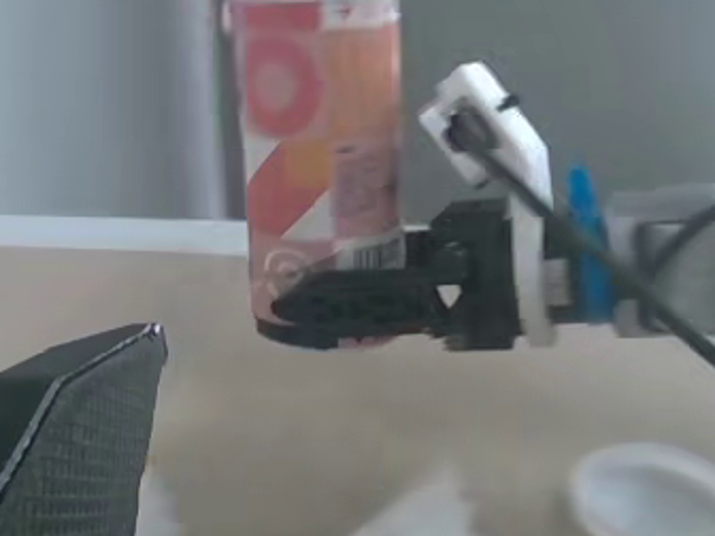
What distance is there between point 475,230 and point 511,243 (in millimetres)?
17

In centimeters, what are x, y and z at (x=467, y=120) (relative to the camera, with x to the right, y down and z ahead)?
(4.5, -6.0, 34.5)

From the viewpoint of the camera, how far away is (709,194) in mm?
326

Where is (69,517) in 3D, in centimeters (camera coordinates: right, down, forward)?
(-2.5, 2.2, 7.2)

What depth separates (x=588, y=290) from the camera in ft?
1.074

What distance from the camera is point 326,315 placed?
13.89 inches

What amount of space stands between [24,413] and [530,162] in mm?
292

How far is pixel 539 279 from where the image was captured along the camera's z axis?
334mm

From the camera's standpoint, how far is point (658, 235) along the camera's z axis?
1.051 ft

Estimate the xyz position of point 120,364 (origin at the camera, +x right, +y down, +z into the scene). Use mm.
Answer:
(-25, 10, 87)

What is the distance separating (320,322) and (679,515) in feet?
0.561

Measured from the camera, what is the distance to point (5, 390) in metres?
0.074

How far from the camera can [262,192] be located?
0.363m

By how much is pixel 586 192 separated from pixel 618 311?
55 millimetres

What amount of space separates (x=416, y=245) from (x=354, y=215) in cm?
3.2

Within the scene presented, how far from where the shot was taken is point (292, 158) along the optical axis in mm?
351

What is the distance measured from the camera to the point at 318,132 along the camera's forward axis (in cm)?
34.7
